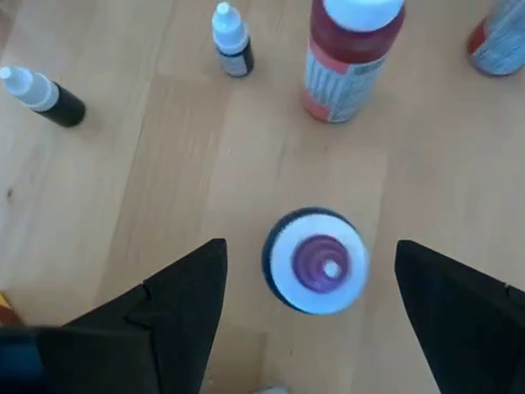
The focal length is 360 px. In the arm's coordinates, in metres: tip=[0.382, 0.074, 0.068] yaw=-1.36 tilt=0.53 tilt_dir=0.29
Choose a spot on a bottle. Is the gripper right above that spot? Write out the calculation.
Bottle: at (44, 96)
Where the gripper would land: (316, 255)
Offset right in the image ~ -0.131 m
Offset up in the image ~ 0.076 m
Image right, in the arm's axes = (cos(yaw), sin(yaw)) = (cos(-1.36), sin(-1.36)) = (0.209, -0.978)
Image up, in the arm's axes = (-sin(yaw), cos(yaw)) = (0.978, 0.209)
Move = offset right * image right + offset up * image up = -0.131 * (0.209, -0.978) + 0.076 * (0.978, 0.209) = (0.047, 0.144) m
Target = tip + move = (0.382, 0.074) + (0.047, 0.144) = (0.429, 0.218) m
Distance to move = sqrt(0.047**2 + 0.144**2) = 0.151 m
Lined up (within 0.02 m)? 0.151 >= 0.02, so no
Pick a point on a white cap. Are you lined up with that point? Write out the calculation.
White cap: at (231, 34)
Where the gripper would land: (316, 255)
Offset right in the image ~ -0.038 m
Offset up in the image ~ 0.105 m
Image right, in the arm's axes = (cos(yaw), sin(yaw)) = (cos(-1.36), sin(-1.36)) = (0.209, -0.978)
Image up, in the arm's axes = (-sin(yaw), cos(yaw)) = (0.978, 0.209)
Move = offset right * image right + offset up * image up = -0.038 * (0.209, -0.978) + 0.105 * (0.978, 0.209) = (0.095, 0.059) m
Target = tip + move = (0.382, 0.074) + (0.095, 0.059) = (0.477, 0.133) m
Distance to move = sqrt(0.095**2 + 0.059**2) = 0.112 m
Lined up (within 0.02 m)? 0.112 >= 0.02, so no
